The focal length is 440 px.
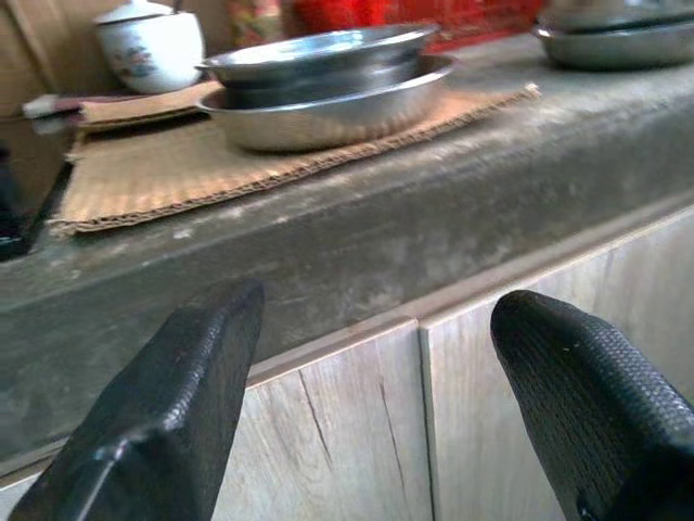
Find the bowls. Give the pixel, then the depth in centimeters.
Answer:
(324, 87), 24.1 centimeters

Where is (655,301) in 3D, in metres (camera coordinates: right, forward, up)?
(0.258, 0.370, -0.035)

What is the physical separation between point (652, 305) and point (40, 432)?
0.434 meters

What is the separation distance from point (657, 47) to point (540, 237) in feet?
0.585

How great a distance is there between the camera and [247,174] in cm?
23.2

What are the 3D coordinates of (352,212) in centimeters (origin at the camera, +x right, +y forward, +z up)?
(0.2, 21.4, 2.3)

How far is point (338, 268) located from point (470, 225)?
8.0 cm

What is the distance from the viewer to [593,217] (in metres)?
0.290

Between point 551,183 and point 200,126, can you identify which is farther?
point 200,126

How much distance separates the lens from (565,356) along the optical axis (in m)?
0.073

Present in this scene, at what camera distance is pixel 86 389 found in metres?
0.201

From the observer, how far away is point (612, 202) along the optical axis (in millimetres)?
289

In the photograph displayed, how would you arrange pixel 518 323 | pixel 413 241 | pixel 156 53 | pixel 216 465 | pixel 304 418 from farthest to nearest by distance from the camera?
pixel 156 53, pixel 304 418, pixel 413 241, pixel 518 323, pixel 216 465

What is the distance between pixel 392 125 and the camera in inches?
9.76

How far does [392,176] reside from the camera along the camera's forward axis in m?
0.225

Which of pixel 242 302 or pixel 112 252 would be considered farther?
pixel 112 252

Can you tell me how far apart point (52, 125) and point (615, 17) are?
0.529 meters

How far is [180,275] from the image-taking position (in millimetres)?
194
